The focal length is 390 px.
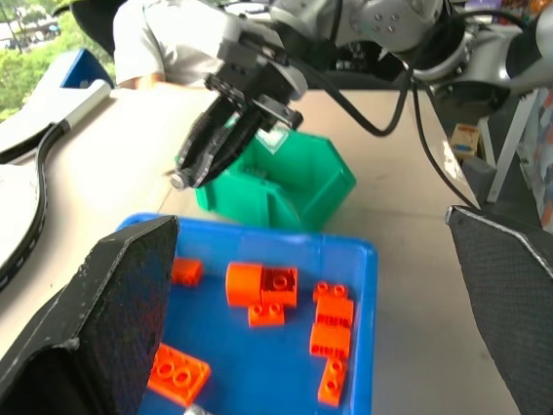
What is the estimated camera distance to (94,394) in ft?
0.20

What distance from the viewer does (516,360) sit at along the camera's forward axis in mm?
72

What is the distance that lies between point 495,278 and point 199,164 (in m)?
0.26

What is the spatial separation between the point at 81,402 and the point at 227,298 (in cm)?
27.7

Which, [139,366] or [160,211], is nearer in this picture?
[139,366]

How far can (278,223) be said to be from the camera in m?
0.38

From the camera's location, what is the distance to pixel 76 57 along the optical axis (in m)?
1.02

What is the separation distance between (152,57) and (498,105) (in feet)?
2.60

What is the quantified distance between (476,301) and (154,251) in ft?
0.24

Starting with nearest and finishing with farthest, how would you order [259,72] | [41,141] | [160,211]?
1. [259,72]
2. [160,211]
3. [41,141]

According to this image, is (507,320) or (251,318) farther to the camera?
(251,318)

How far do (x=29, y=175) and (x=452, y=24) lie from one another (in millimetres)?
529

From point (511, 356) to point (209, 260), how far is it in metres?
0.31

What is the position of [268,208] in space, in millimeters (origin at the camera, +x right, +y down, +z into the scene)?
(-7, 1, 370)

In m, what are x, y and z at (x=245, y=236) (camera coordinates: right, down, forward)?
(-0.027, 0.025, 0.334)

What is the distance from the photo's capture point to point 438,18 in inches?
12.61

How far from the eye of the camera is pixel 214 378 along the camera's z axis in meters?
0.29

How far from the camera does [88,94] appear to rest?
709 millimetres

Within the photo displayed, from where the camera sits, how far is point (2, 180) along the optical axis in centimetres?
51.2

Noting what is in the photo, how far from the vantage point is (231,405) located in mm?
271

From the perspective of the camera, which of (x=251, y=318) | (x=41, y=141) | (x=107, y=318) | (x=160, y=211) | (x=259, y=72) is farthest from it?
(x=41, y=141)

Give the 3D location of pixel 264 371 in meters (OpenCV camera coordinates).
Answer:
(-0.009, 0.124, 0.290)
